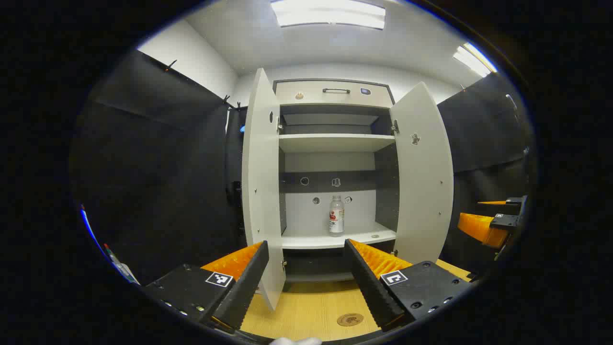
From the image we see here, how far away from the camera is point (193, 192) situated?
730mm

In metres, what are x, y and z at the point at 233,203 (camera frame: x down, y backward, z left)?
(0.251, -1.086, 0.589)

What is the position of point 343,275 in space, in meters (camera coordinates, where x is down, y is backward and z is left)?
(0.480, -0.516, -0.143)

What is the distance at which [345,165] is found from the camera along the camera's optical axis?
768 millimetres

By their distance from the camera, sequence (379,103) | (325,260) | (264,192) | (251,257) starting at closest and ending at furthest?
(251,257)
(264,192)
(379,103)
(325,260)

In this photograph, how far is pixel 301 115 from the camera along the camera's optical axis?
2.059 ft

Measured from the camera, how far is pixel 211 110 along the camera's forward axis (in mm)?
834

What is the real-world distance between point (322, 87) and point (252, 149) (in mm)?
447

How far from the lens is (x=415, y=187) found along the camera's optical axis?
413 mm

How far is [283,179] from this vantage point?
720mm

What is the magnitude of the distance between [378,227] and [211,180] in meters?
1.051

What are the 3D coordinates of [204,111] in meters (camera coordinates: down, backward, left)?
(-0.479, -0.761, 0.696)

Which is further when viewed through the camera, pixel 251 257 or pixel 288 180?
pixel 288 180

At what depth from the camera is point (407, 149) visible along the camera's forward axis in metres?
0.447

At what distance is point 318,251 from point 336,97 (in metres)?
0.834

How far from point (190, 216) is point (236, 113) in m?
0.959

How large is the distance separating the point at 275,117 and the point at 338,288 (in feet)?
2.821

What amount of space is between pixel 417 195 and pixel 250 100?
54.5 cm

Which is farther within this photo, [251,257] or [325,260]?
[325,260]

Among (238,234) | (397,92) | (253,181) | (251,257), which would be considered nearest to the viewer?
(251,257)

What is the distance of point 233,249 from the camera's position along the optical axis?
1031 mm

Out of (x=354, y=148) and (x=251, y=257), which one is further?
(x=354, y=148)

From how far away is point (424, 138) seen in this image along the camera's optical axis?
0.348m
